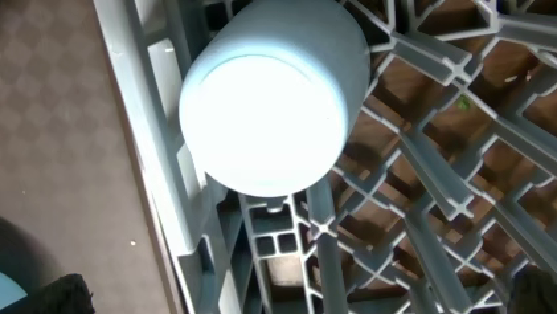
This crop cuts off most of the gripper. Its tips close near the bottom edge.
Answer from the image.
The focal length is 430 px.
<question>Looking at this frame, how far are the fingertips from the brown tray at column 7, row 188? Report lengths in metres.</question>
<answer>0.241 meters</answer>
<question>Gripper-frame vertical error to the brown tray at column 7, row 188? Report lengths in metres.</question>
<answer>0.058 meters down</answer>
